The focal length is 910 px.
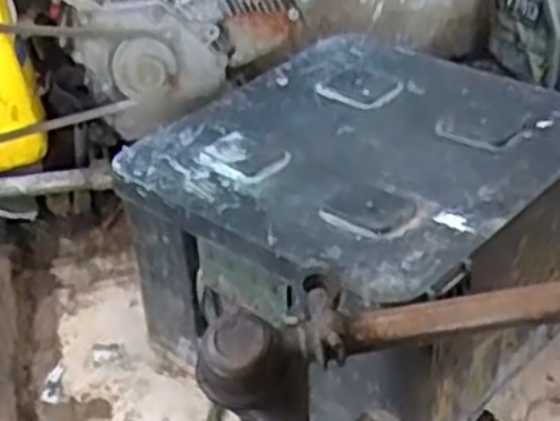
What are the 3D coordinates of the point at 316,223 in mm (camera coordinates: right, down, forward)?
(32, 12, 783)

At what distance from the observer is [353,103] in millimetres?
945

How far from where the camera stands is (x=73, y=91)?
109.3 cm

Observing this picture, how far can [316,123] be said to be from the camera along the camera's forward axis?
0.925 meters

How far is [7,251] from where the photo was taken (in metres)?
1.087

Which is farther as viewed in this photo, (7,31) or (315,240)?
(7,31)

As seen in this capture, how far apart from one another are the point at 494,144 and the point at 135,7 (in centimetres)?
46.1

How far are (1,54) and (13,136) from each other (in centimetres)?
10.1

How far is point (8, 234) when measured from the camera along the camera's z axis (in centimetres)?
111.4

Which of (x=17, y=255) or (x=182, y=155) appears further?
(x=17, y=255)

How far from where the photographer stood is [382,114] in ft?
3.041

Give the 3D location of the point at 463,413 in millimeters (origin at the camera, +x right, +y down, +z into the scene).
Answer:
(171, 190, 848)

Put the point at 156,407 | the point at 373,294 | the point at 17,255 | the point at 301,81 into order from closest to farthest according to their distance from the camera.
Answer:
the point at 373,294, the point at 156,407, the point at 301,81, the point at 17,255

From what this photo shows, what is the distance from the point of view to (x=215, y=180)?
84.4 centimetres

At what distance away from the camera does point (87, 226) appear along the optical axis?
115.7 centimetres

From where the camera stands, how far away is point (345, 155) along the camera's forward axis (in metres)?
0.878

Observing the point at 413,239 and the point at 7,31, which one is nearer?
the point at 413,239

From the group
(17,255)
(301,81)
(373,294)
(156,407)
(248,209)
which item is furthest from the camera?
(17,255)

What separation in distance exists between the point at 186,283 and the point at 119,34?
337 mm

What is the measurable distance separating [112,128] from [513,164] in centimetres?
50.5

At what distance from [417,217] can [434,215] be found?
1.5 cm

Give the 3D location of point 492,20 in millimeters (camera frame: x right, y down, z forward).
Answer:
(339, -303, 1484)

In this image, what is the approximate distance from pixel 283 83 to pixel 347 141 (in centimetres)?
13.6
